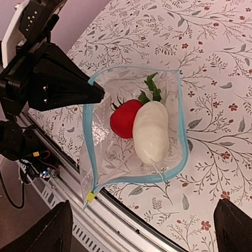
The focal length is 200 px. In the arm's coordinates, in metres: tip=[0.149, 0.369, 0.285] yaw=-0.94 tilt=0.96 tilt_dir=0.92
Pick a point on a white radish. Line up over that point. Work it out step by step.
White radish: at (151, 131)
Going straight down, the gripper lands at: (202, 202)
Error right in the picture ≈ -0.047 m
Error up in the picture ≈ 0.102 m
Picture right, in the arm's axes = (cos(yaw), sin(yaw)) = (cos(-0.94), sin(-0.94)) = (0.590, -0.808)
Picture up, in the arm's axes = (-sin(yaw), cos(yaw)) = (0.808, 0.590)
Move = error right × picture right + error up × picture up = -0.047 × (0.590, -0.808) + 0.102 × (0.808, 0.590) = (0.055, 0.098) m
Target = tip + move = (0.149, 0.369) + (0.055, 0.098) = (0.204, 0.467) m
Distance to move = √(0.055² + 0.098²) = 0.112 m
Lined up before the move (within 0.02 m)? 0.112 ≥ 0.02, so no
